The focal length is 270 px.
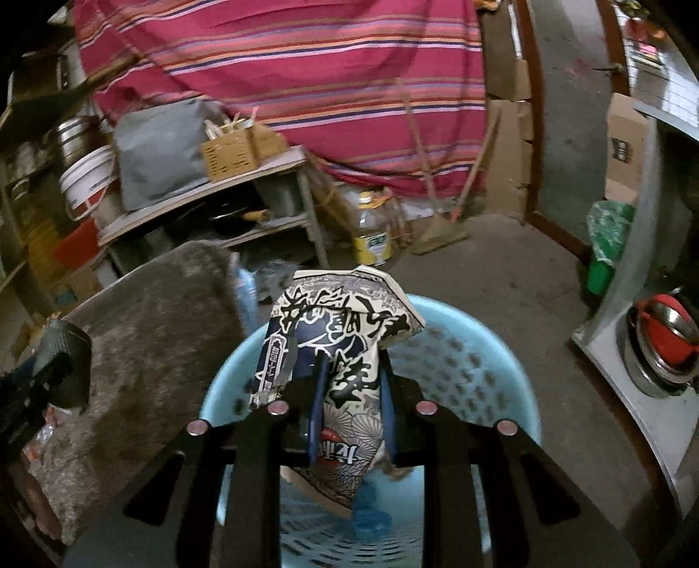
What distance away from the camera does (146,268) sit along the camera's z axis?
429 mm

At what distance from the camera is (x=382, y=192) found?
3.789 feet

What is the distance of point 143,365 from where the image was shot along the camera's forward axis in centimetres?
23.4

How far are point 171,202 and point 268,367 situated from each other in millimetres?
803

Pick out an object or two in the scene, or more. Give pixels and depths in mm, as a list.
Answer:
- crushed printed paper cup (337, 350): 119 mm

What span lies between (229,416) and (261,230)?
718mm

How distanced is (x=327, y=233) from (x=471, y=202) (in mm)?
832

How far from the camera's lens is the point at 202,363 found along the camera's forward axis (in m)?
0.235

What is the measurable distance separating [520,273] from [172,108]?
146.5cm

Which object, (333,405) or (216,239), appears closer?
(333,405)

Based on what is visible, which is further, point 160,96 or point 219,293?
point 160,96

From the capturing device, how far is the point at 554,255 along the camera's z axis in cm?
105.2

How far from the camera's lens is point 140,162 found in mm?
625

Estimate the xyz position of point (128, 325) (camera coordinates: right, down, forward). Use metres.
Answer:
(-0.333, 0.058, 0.298)

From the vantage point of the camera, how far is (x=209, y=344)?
264 mm

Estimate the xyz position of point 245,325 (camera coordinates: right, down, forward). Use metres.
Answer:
(-0.168, 0.062, 0.405)

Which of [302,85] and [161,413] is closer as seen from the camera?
[161,413]

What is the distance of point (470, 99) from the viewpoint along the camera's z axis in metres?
1.020
